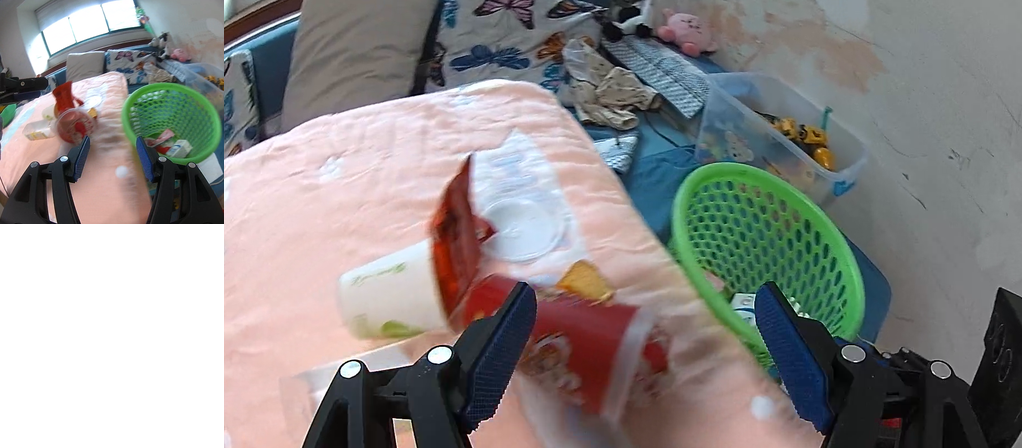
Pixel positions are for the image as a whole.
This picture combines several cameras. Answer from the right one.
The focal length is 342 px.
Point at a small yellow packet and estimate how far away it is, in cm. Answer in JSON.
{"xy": [583, 279], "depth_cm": 26.4}
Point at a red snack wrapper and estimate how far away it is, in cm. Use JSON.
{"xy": [458, 242], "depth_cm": 20.2}
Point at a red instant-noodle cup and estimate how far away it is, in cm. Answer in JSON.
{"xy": [588, 346], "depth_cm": 17.0}
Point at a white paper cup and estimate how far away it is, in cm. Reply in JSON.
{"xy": [389, 302], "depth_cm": 16.9}
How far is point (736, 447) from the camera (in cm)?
20.0
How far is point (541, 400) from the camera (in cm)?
20.2
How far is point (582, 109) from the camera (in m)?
1.010
